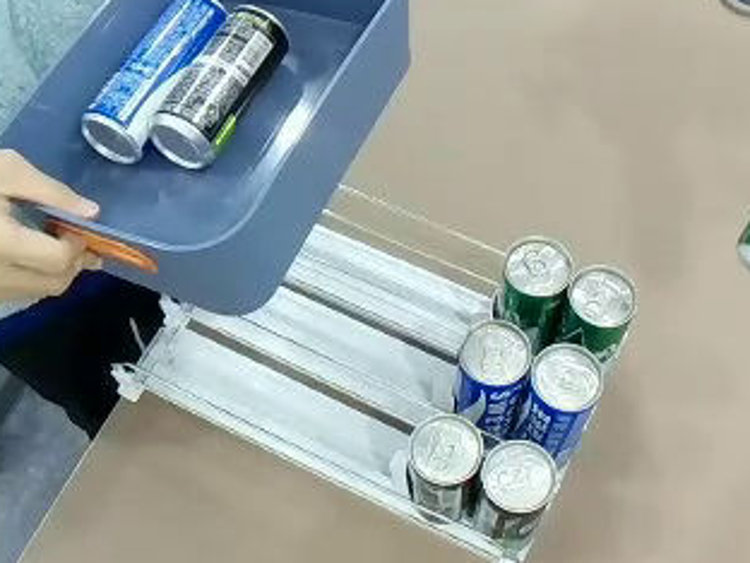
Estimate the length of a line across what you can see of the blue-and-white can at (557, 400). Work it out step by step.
Physical span ≈ 4.5 cm
Endpoints: (530, 388), (589, 415)
Span in pixels = √((589 − 530)² + (415 − 388)²) = 65 px
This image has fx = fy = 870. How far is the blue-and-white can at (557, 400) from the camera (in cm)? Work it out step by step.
Distance = focal length × physical span / span in pixels = 870 × 4.5 / 65 = 60.2 cm
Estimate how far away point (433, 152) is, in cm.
84.0
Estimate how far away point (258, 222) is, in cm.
50.4
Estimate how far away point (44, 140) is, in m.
0.557
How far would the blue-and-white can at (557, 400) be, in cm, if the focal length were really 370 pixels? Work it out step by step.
Distance = focal length × physical span / span in pixels = 370 × 4.5 / 65 = 25.6 cm
